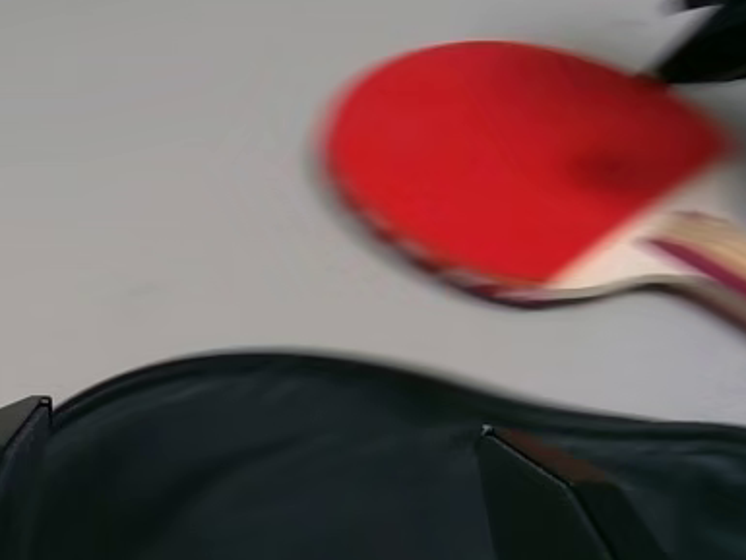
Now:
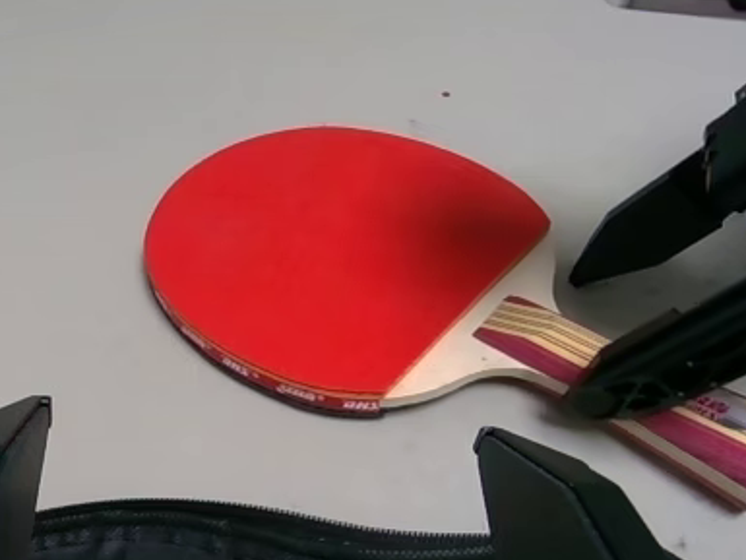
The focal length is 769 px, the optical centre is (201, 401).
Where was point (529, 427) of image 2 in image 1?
[689, 332]
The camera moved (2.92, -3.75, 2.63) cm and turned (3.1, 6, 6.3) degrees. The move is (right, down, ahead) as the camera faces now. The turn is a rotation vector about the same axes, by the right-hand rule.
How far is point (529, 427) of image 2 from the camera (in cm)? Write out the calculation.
Same point in image 1: (689, 332)
Lens distortion: small
Corrected for the turn = (689, 332) rotated by (-3.1, -6, -6.3) degrees = (573, 331)
Shift in y = 331 - 427 = -96 px
Pixels from centre = 331 - 401 = -70 px
Depth = (focal length × move down - pixels from centre × move ahead) / shift = (769 × (-3.75) - (-70) × 2.63) / (-96) = (-2883.75 - (-184.1)) / (-96) = -2699.65 / (-96) = 28.1 cm
